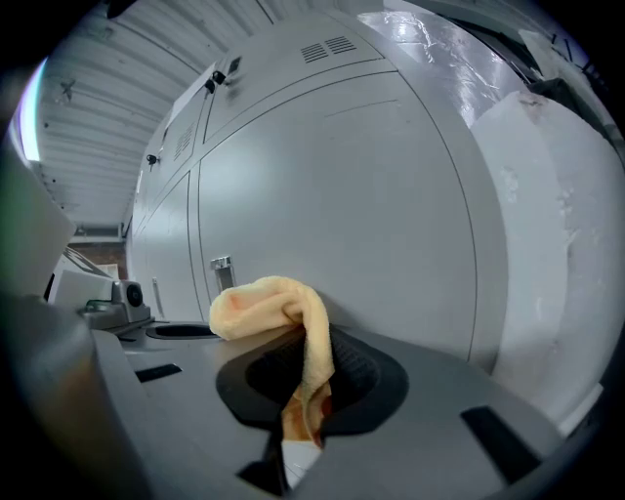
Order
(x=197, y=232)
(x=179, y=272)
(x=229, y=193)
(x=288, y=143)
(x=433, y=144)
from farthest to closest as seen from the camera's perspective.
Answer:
(x=179, y=272), (x=197, y=232), (x=229, y=193), (x=288, y=143), (x=433, y=144)

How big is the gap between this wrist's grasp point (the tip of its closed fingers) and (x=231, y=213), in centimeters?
12.3

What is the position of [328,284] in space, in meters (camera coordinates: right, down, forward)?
(0.010, 0.024, 0.106)

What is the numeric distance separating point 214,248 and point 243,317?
0.096 metres

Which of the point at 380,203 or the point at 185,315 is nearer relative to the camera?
the point at 380,203

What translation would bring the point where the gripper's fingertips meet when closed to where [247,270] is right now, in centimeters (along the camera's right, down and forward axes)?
(-5.6, -3.4, 2.4)

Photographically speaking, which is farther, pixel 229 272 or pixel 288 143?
pixel 229 272

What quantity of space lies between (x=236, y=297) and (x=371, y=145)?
0.148 meters

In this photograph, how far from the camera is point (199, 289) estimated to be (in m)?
0.161

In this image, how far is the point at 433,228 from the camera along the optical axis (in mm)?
81

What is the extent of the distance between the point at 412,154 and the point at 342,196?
6.0cm

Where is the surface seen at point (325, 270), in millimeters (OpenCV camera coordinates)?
(7, 14, 106)

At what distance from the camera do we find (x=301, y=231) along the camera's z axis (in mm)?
111

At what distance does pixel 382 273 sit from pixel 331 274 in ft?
0.115

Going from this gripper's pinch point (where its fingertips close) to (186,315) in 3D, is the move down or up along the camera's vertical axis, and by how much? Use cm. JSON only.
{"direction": "down", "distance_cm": 5.2}

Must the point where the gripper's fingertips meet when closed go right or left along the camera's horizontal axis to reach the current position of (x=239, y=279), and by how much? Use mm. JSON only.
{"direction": "left", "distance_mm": 67}

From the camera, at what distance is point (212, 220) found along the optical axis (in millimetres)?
146

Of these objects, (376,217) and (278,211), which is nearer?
(376,217)

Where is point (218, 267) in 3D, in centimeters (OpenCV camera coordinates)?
(-10.6, 1.7, 14.4)

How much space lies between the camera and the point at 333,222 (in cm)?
10.3

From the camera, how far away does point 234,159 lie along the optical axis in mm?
134

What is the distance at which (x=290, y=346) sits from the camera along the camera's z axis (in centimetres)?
7.8

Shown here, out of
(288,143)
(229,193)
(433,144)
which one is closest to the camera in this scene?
(433,144)

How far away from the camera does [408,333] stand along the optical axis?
8.8cm

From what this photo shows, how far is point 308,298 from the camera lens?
0.334 ft

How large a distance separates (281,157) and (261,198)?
0.133 ft

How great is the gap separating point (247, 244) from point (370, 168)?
119mm
